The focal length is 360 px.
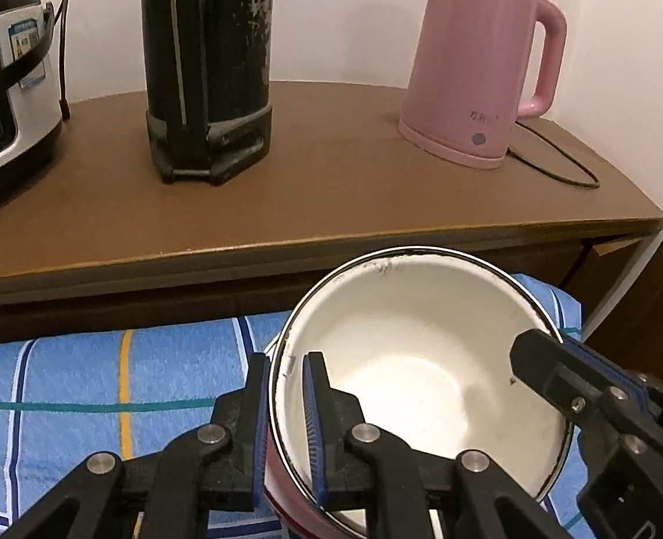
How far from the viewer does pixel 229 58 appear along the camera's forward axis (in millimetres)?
219

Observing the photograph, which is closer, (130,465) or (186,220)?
(130,465)

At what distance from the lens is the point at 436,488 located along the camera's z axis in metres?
0.066

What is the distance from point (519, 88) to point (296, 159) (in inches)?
10.96

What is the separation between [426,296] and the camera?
146mm

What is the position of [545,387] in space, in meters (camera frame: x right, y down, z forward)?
(0.073, 0.039, 0.101)

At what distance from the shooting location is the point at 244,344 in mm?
220

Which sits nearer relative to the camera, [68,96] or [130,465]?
[130,465]

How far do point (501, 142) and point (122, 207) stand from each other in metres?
0.394

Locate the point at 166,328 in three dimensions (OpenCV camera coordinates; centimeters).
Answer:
(-11.1, 4.0, 22.3)

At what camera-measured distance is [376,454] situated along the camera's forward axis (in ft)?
0.232

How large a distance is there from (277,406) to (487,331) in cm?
9.3

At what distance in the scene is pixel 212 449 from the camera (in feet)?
0.226

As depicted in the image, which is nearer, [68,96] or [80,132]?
[80,132]

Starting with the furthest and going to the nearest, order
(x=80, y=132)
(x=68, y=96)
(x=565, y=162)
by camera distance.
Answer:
1. (x=565, y=162)
2. (x=68, y=96)
3. (x=80, y=132)

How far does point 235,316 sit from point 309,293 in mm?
149

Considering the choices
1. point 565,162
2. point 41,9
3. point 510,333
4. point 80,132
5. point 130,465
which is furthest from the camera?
point 565,162

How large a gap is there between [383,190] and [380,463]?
259 mm

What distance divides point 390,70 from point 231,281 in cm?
51.1

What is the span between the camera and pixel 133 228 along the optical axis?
8.63 inches

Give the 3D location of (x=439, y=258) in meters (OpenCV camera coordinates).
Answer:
(0.043, -0.004, 0.139)

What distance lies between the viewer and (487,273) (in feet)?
0.446

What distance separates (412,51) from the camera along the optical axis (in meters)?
0.542
